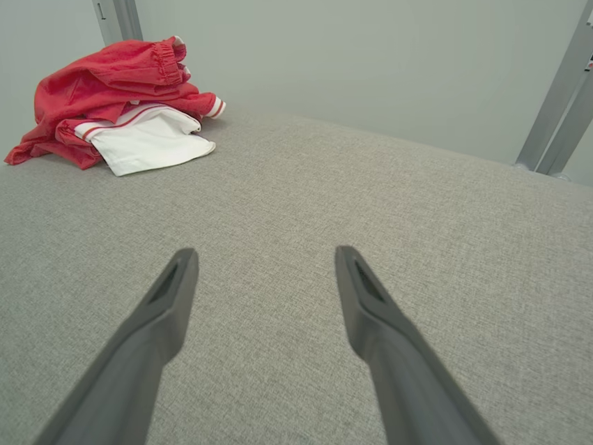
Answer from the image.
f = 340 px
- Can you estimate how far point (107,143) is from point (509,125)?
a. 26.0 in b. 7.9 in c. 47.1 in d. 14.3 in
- a.
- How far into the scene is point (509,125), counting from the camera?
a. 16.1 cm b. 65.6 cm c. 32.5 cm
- b.
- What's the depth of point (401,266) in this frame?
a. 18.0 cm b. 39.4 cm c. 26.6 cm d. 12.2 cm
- c.
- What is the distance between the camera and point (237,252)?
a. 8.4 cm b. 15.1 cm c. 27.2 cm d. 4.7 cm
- c.
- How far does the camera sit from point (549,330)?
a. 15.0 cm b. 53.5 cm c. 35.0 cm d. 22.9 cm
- d.
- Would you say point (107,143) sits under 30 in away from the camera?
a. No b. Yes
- b.
